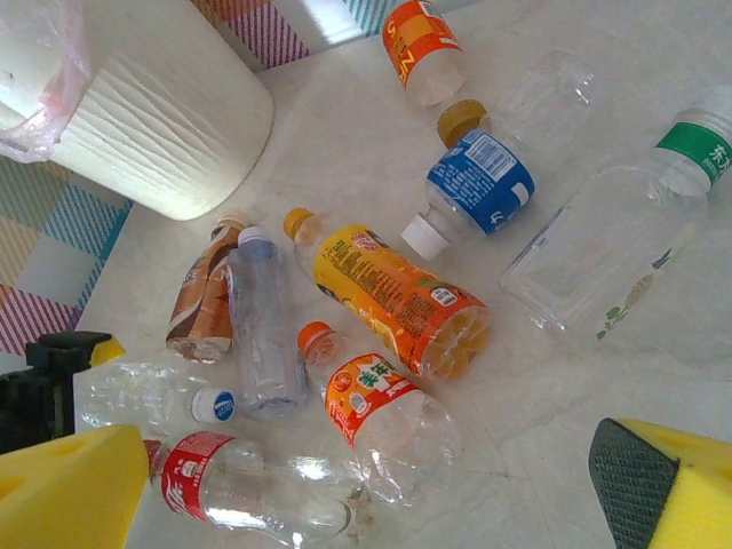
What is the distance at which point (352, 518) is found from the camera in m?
0.30

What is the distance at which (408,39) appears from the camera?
383 millimetres

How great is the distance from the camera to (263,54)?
2.015ft

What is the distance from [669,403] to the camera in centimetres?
23.8

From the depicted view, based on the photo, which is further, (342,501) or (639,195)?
(342,501)

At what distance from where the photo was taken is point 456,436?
0.27 m

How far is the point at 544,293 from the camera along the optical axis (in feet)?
0.79

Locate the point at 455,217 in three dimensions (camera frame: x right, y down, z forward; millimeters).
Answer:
(65, -40, 308)

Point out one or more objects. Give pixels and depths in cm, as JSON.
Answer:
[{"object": "green cap", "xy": [694, 151], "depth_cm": 23.6}, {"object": "yellow-orange bottle", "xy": [389, 297], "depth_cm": 28.8}]

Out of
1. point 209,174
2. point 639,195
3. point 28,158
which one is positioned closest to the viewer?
point 639,195

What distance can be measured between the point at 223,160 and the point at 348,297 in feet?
0.96

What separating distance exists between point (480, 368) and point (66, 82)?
41.4 cm

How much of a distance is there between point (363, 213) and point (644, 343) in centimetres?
24.8

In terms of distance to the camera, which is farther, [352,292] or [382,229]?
[382,229]

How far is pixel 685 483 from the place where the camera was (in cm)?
6.7

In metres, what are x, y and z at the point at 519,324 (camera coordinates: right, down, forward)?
(0.106, 0.032, 0.298)

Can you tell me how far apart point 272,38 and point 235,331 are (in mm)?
411

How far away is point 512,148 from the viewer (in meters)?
0.29
